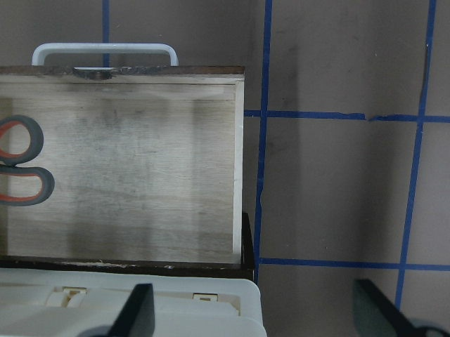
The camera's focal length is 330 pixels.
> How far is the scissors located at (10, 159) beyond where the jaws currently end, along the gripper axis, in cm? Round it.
Roughly 12 centimeters
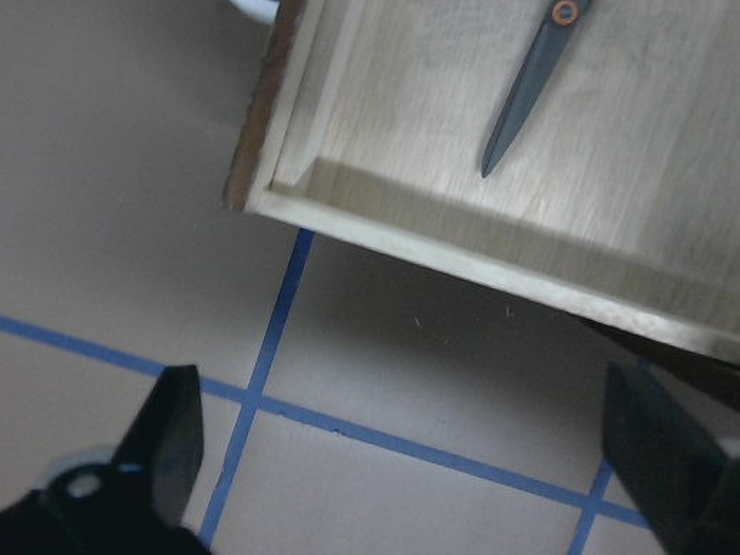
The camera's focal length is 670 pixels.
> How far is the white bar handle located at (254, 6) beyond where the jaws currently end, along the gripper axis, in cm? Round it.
Roughly 14 centimeters
